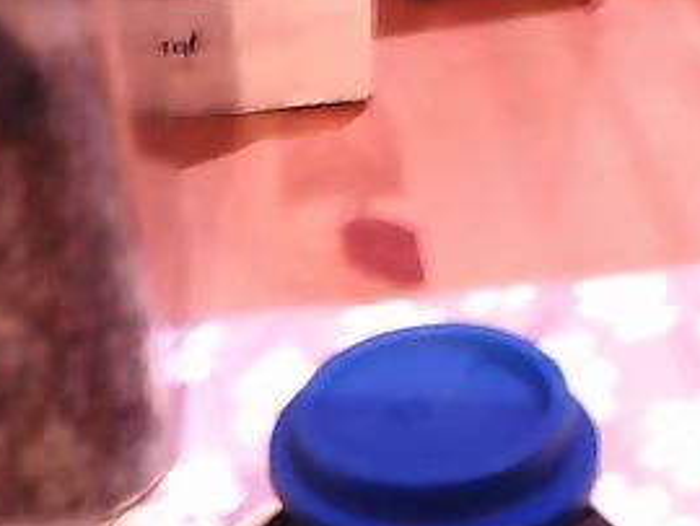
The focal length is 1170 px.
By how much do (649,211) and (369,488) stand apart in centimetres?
31.9

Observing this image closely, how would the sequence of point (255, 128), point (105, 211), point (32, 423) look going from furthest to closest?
1. point (255, 128)
2. point (32, 423)
3. point (105, 211)

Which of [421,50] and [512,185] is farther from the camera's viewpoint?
[421,50]

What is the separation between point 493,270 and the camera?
1.241 ft

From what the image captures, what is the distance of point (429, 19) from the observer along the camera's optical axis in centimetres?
49.9

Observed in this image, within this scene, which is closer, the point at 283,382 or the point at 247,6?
the point at 283,382

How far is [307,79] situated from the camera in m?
0.437

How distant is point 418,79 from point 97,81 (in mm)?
250

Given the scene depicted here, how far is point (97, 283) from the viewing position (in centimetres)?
26.0

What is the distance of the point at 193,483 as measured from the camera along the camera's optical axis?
31.4cm

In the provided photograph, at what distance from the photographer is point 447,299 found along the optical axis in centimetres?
36.7

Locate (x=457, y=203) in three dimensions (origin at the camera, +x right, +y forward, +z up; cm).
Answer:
(3.7, 40.6, 2.1)

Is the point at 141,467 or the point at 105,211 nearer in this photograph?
the point at 105,211

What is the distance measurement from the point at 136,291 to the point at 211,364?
7.6 cm

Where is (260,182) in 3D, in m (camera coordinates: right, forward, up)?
(-0.032, 0.416, 0.029)

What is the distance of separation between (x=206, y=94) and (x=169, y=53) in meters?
0.022

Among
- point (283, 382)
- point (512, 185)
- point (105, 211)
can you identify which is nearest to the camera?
point (105, 211)

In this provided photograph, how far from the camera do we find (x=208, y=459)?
1.048ft

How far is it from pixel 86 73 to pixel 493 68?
269 mm

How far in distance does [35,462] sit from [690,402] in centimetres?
18.0

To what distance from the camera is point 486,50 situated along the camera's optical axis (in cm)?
47.9

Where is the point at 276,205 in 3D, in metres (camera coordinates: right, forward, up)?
(-0.026, 0.406, 0.020)

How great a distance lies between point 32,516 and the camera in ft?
0.996
